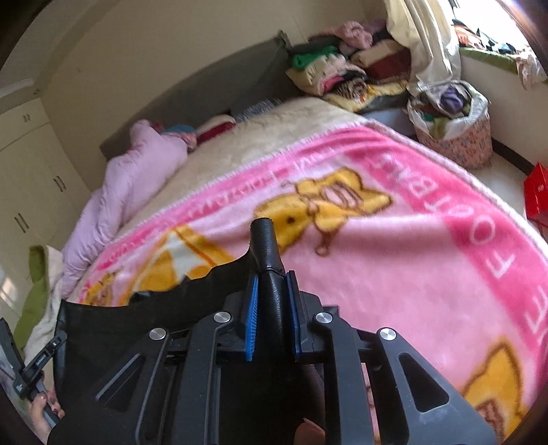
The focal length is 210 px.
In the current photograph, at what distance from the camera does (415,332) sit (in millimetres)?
128

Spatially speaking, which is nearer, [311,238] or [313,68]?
[311,238]

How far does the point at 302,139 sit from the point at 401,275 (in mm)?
528

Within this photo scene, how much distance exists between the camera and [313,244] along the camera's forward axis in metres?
0.253

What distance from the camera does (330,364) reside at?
0.055 meters

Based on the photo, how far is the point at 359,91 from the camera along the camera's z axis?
1.024 meters

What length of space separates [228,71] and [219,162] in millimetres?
1213

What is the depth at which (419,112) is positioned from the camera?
2.848 ft

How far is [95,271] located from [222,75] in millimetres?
1706

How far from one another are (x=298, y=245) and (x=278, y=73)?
1.727 metres

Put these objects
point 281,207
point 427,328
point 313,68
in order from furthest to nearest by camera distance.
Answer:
point 313,68 → point 281,207 → point 427,328

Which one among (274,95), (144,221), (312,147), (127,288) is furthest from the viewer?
(274,95)

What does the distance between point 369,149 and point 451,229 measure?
10.39 inches

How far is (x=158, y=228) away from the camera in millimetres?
514

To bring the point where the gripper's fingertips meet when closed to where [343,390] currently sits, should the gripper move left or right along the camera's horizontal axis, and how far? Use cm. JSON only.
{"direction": "right", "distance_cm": 1.9}

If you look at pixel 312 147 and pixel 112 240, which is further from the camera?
pixel 112 240

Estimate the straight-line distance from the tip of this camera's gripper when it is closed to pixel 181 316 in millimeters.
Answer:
127

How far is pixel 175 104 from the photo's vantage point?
4.984ft

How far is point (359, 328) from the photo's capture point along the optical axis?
158mm

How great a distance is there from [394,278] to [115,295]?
0.529 meters

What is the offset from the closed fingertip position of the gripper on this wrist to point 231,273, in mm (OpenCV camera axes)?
(-43, 13, 77)

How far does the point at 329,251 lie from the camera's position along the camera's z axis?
237 millimetres

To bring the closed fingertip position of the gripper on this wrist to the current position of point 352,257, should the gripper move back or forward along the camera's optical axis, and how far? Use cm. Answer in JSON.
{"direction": "forward", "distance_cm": 8.7}

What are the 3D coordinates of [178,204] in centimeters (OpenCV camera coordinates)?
(-28.1, -5.9, 58.8)

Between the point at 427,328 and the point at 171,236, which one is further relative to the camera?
the point at 171,236

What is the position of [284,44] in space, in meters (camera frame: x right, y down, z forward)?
(0.101, -1.524, 1.289)

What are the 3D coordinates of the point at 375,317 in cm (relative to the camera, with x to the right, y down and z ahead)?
(9.2, 8.3, 15.8)
